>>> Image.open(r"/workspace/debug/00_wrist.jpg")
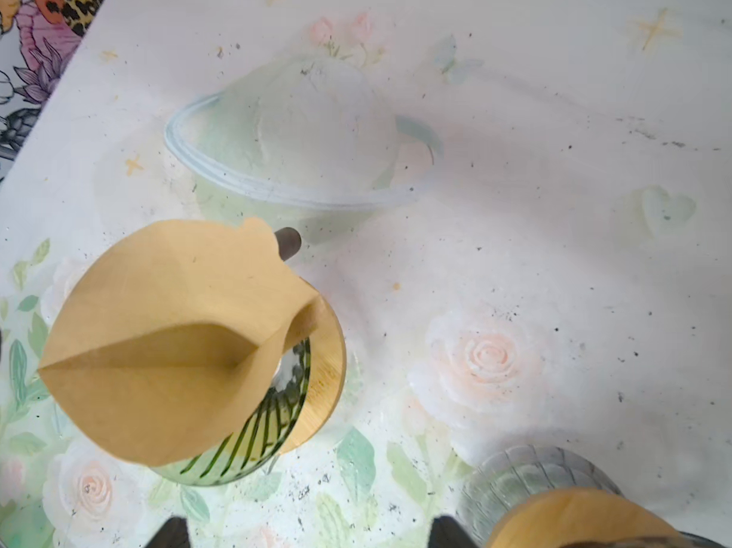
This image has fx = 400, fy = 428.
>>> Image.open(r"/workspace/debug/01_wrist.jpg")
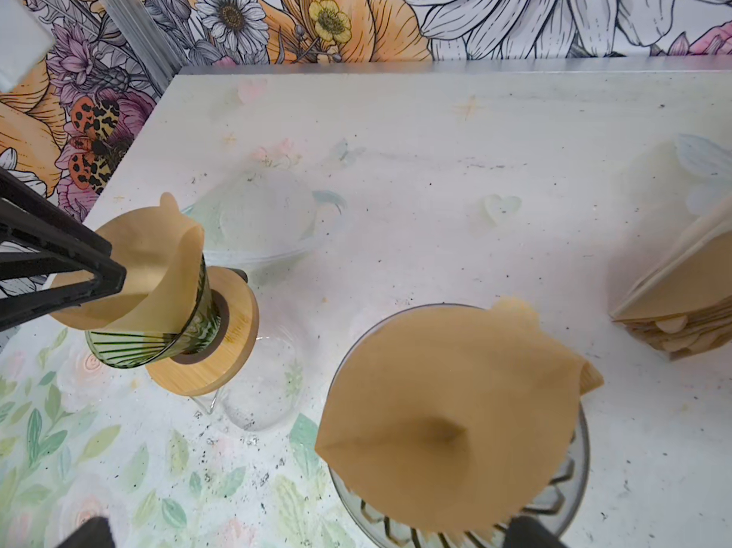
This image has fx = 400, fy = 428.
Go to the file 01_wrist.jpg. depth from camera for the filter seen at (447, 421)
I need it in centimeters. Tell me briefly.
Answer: 22.6 centimeters.
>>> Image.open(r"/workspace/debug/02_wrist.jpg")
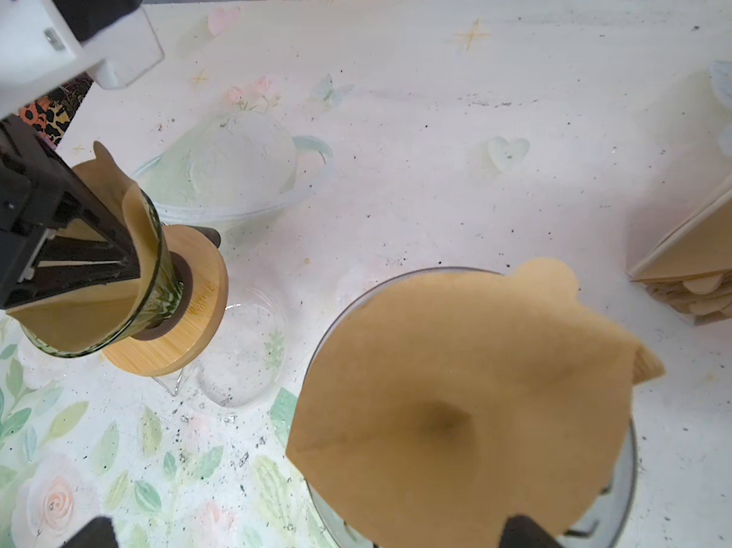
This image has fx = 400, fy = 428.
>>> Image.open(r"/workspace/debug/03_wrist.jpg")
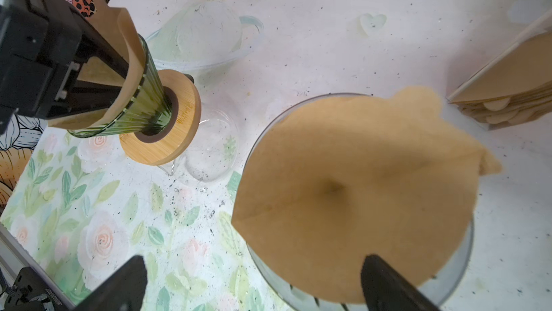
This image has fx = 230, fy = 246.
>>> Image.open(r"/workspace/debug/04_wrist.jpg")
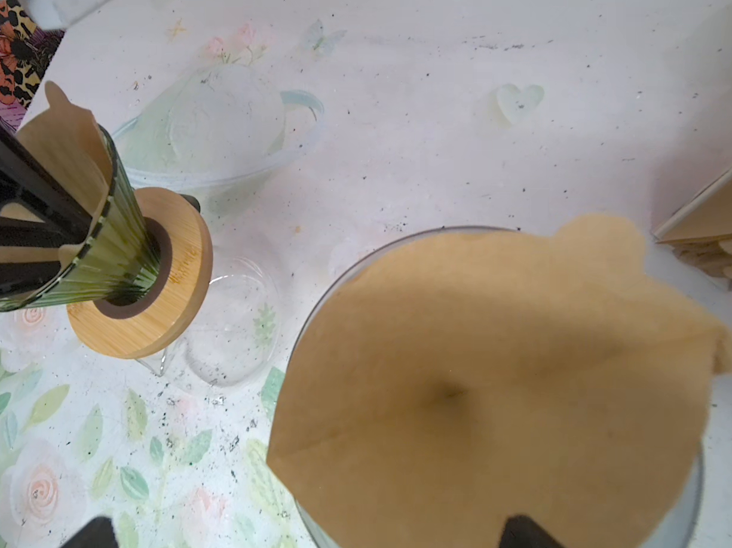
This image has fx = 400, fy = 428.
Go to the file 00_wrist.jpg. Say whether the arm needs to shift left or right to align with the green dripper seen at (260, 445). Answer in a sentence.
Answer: Pretty sure it's left.
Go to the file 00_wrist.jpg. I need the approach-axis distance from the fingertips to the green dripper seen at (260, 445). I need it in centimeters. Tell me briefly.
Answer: The green dripper seen at (260, 445): 5.3 centimeters.
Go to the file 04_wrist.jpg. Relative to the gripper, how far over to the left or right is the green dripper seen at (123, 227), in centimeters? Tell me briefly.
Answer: About 8.6 centimeters left.
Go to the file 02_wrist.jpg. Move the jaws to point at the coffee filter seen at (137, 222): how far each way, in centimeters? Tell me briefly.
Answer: Roughly 8.1 centimeters left and 3.5 centimeters up.
